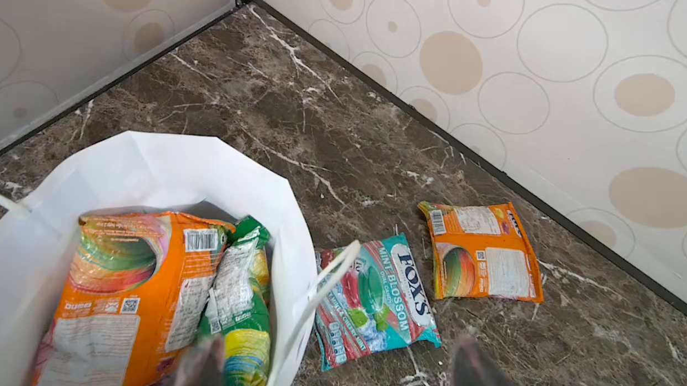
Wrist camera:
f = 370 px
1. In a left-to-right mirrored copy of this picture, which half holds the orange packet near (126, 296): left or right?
Right
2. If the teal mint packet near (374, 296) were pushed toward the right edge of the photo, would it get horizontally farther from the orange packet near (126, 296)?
Yes
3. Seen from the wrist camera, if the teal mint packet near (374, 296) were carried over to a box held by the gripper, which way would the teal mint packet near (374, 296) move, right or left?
Left
